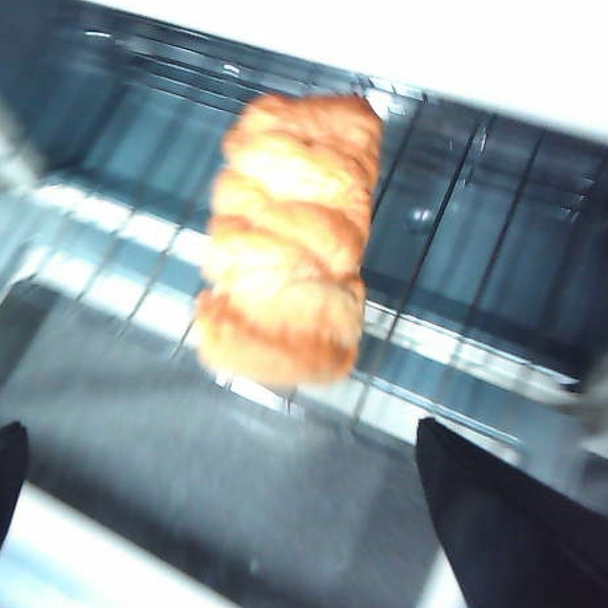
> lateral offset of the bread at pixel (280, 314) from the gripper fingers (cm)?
right by 1.7 centimetres
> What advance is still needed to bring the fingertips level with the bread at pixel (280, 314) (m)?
0.061 metres
